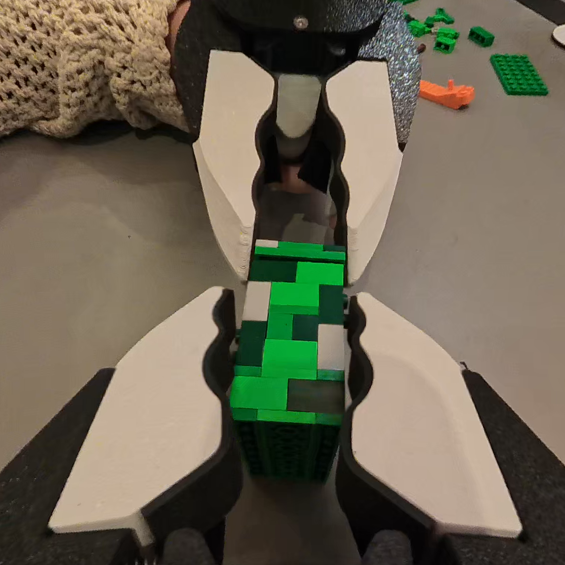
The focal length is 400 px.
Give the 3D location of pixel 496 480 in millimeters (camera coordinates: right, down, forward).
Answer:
(37, 34, 64)

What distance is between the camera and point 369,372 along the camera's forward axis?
0.296 feet

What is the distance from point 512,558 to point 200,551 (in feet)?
0.148

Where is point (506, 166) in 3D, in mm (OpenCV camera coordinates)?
(155, -78, 282)

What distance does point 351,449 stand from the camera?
70 millimetres

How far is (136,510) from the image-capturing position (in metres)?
0.060

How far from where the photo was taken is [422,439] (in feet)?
0.236

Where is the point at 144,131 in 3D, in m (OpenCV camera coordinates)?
(-0.103, -0.111, 0.315)

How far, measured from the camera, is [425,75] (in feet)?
1.203

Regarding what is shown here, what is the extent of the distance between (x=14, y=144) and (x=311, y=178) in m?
0.235

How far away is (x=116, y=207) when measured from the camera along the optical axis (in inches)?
10.21

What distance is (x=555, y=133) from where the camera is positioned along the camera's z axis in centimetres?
30.7

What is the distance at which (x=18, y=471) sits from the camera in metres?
0.067

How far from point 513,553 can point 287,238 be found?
199 mm

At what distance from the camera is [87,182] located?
27.5cm
